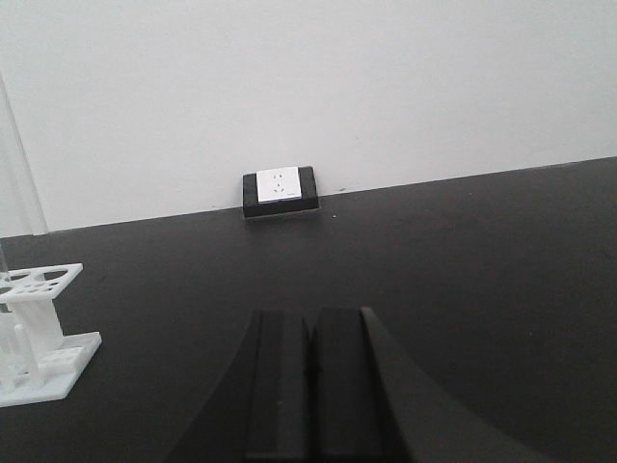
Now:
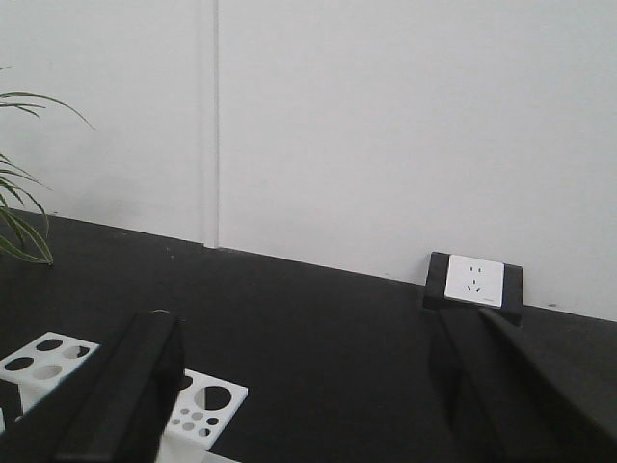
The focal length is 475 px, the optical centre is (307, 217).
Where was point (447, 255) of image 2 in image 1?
[254, 173]
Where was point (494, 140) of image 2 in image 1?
[259, 69]
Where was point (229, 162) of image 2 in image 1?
[34, 147]
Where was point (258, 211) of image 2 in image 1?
[78, 186]
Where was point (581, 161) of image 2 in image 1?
[326, 70]
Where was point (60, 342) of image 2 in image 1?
out of view
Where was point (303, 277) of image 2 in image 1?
[138, 229]
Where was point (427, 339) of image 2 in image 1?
[249, 232]
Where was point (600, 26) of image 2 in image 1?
out of view
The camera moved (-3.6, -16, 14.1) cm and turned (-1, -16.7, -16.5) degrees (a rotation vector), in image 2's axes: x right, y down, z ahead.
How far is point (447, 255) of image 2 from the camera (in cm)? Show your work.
Match in image 1: (254, 173)
Lens distortion: small
Corrected for the turn = (254, 173) rotated by (1, 16.7, 16.5) degrees = (408, 171)
Disparity in y = 171 - 255 = -84 px
Pixels from centre = 171 - 217 = -46 px
Depth = (focal length · move down - pixels from centre · move ahead) / disparity = (475 · (-16) - (-46) · 14.1) / (-84) = (-7600 - (-648.6)) / (-84) = -6951.4 / (-84) = 82.8 cm
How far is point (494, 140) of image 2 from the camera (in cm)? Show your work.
Match in image 1: (259, 69)
Lens distortion: small
Corrected for the turn = (259, 69) rotated by (1, 16.7, 16.5) degrees = (444, 68)
Disparity in y = 68 - 140 = -72 px
Pixels from centre = 68 - 217 = -149 px
Depth = (focal length · move down - pixels from centre · move ahead) / disparity = (475 · (-16) - (-149) · 14.1) / (-72) = (-7600 - (-2100.9)) / (-72) = -5499.1 / (-72) = 76.4 cm
